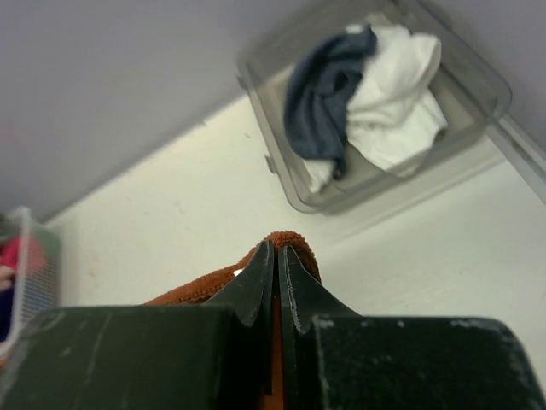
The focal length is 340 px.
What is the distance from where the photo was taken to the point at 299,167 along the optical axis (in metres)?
0.563

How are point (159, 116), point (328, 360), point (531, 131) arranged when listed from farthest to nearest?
point (159, 116) > point (531, 131) > point (328, 360)

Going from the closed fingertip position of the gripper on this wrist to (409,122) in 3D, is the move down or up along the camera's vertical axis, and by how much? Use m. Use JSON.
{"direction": "up", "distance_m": 0.152}

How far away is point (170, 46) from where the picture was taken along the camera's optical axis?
0.635 m

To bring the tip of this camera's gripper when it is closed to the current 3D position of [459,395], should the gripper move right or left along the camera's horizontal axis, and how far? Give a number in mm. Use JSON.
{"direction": "right", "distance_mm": 17}

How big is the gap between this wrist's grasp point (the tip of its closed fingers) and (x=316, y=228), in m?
0.392

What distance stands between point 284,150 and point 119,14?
0.368 meters

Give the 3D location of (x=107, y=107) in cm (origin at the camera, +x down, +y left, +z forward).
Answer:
(-21.7, 36.2, 70.0)

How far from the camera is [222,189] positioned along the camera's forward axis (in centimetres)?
66.3

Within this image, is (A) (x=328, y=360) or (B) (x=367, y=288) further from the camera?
(B) (x=367, y=288)

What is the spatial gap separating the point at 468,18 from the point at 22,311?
0.933 meters

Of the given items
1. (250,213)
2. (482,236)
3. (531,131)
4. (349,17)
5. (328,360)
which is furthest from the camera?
(349,17)

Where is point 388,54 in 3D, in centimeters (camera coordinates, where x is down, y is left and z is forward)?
(-23.8, -16.6, 50.8)

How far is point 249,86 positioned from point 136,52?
0.736ft

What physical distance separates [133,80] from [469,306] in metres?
0.697

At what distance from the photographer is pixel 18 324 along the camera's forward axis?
624 millimetres

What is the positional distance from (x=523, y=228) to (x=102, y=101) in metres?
0.763

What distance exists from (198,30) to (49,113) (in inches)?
13.74

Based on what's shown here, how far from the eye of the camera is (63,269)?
2.612ft

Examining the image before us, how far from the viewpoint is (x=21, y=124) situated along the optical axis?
67.7 centimetres

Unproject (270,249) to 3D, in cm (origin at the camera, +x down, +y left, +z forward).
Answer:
(1.6, 0.4, 13.3)

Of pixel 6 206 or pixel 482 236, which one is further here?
pixel 6 206

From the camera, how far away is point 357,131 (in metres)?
0.549

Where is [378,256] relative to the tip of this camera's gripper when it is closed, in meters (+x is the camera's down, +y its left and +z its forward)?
(0.048, -0.141, 0.326)

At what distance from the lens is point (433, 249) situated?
446 millimetres

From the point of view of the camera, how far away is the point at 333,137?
0.536 m

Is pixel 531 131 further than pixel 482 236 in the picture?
Yes
